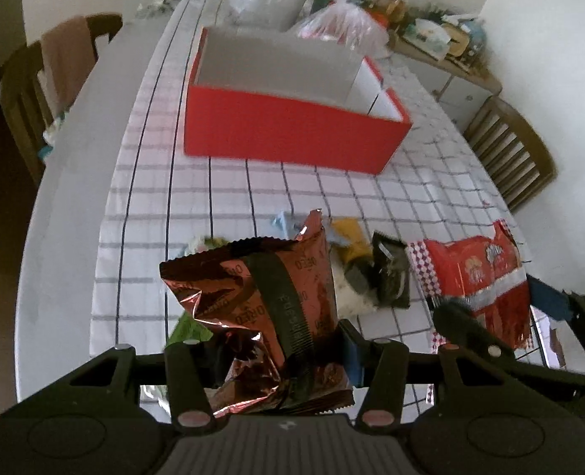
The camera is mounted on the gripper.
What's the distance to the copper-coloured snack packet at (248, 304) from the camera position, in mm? About 113 mm.
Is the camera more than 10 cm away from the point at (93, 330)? Yes.
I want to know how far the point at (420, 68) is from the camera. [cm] About 89.3 cm.
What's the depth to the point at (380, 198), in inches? About 16.6 in.
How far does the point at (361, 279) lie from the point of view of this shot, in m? About 0.330 m.
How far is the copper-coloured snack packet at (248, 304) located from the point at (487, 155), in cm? About 135.6 cm.
